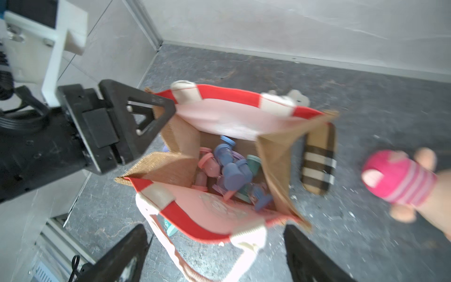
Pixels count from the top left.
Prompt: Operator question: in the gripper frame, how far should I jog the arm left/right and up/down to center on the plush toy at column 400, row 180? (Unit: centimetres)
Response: Right: 31.6 cm / down: 9.2 cm.

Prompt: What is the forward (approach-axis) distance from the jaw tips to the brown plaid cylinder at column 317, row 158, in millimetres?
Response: 231 mm.

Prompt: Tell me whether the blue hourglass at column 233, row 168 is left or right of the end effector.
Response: Right.

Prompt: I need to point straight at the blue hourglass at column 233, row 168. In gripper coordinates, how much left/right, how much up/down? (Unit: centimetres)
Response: Right: 2.8 cm / down: 10.1 cm.

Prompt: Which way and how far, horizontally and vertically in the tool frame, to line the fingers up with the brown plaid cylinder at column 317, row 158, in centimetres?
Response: Right: 21.4 cm / down: 9.8 cm.

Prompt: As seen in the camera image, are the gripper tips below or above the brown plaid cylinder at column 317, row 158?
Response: Below.

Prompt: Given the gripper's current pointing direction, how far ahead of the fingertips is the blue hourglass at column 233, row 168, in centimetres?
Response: 20.2 cm.

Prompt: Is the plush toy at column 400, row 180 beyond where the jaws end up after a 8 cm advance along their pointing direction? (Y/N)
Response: Y.

